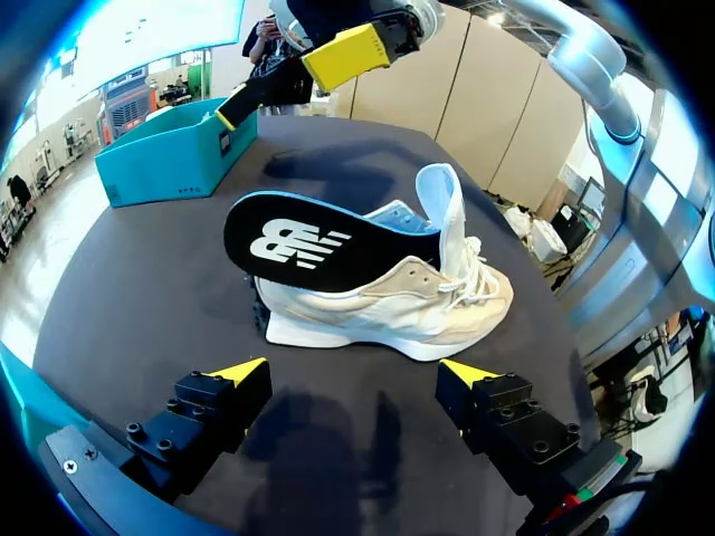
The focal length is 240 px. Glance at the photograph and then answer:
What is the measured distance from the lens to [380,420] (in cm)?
18.4

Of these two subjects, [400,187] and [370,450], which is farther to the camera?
[400,187]

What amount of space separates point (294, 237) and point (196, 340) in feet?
0.561

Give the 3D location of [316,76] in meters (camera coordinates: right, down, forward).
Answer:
(-0.016, -0.082, 0.072)

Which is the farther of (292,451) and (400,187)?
(400,187)

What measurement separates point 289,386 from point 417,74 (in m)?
2.207

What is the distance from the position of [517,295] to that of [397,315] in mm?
264

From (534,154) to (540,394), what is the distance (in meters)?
2.766

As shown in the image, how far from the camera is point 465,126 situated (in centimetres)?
172.6

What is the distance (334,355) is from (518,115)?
264.1 cm

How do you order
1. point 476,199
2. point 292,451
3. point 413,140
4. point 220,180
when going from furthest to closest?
point 413,140
point 476,199
point 220,180
point 292,451

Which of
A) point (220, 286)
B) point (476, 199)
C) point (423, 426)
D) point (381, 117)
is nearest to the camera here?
point (423, 426)

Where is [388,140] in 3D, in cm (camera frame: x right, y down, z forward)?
(10.8, -44.0, 69.1)

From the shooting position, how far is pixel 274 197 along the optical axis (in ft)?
0.390

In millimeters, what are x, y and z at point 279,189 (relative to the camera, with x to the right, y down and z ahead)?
(-138, -152, 396)

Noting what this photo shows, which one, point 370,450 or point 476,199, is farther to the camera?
point 476,199

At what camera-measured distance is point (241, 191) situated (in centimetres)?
37.8

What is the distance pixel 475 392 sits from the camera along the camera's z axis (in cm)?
6.6

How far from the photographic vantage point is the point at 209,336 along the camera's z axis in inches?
8.11

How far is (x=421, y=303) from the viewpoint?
0.619 ft

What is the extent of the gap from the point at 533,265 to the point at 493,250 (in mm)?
114

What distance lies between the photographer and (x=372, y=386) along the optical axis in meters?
0.205

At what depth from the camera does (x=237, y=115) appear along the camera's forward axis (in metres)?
0.123
